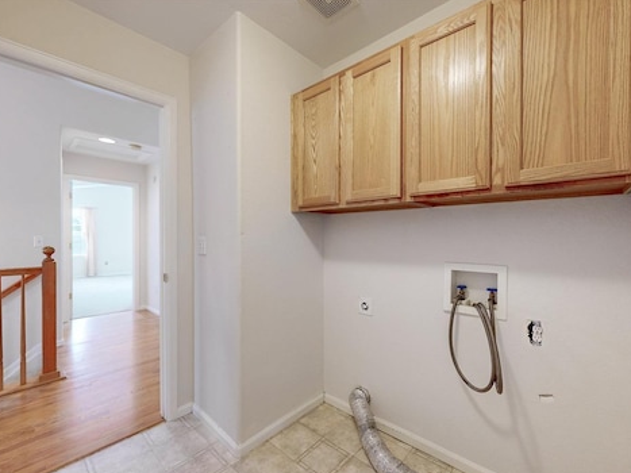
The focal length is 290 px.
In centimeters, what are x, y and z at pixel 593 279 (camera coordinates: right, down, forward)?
(115, 17, 107)

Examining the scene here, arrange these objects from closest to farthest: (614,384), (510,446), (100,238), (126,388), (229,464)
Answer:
(614,384) < (510,446) < (229,464) < (126,388) < (100,238)

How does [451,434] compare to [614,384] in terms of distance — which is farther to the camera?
[451,434]

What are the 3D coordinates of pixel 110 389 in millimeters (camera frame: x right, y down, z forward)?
(-1594, 1218, 2512)

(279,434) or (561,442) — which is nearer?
(561,442)

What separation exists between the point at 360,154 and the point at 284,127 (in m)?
0.61

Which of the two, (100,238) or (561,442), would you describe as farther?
(100,238)

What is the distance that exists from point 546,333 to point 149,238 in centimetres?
564

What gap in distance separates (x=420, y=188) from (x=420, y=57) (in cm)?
62

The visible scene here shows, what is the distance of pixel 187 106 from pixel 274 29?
805mm

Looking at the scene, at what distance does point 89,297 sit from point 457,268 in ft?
24.5

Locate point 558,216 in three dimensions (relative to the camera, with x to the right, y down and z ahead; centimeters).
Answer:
(108, -9, 116)

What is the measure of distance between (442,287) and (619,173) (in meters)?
0.89

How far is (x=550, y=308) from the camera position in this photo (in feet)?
3.85

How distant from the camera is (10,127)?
10.4 ft

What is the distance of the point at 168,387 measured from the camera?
6.75ft

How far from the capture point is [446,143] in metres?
1.22

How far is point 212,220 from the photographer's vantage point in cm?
192

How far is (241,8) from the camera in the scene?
166cm

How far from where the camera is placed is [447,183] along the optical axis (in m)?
1.21

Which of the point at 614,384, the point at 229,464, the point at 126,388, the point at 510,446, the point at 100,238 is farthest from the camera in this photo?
the point at 100,238

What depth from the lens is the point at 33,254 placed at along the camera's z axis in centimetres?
336

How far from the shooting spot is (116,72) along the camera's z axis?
6.16 ft
